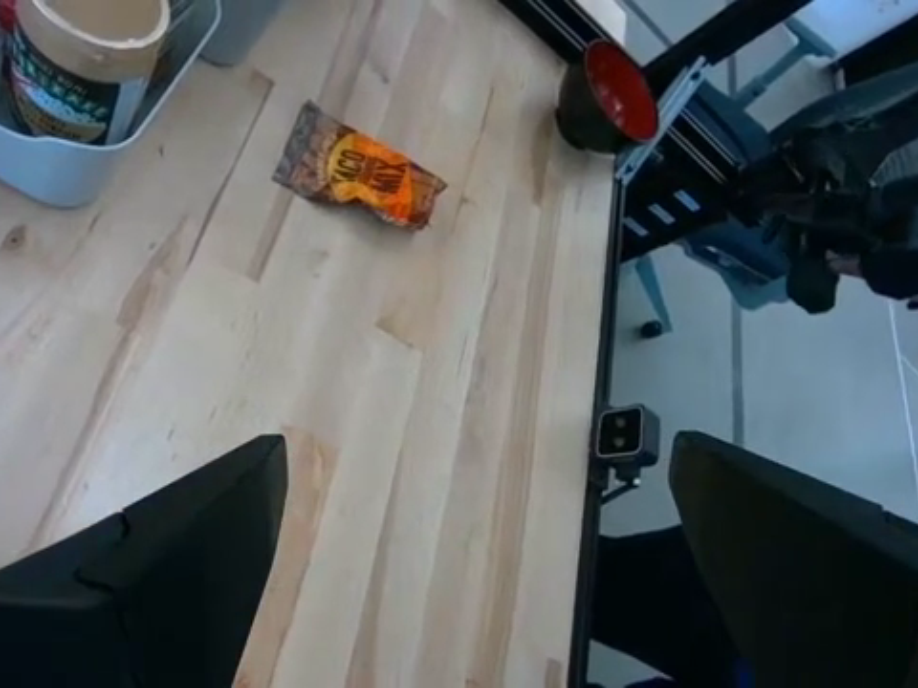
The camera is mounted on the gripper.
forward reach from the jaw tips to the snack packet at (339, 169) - 38 centimeters
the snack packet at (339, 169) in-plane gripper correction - 7 centimeters to the left; 2 centimeters up
